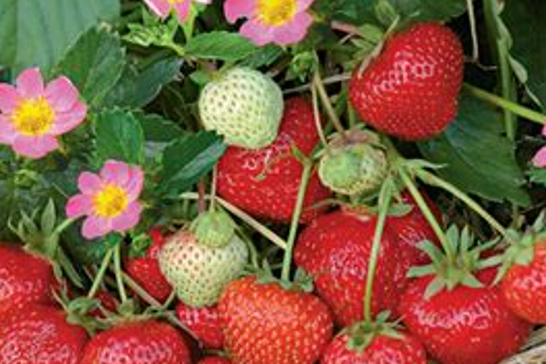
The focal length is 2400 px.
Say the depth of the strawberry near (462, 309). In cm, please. about 66.3 cm
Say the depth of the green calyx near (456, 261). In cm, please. about 66.9 cm
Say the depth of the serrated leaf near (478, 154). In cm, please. about 70.1 cm
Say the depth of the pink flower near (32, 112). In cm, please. about 66.1 cm
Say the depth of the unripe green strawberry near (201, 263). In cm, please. about 67.5 cm
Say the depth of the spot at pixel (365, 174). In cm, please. about 67.7 cm
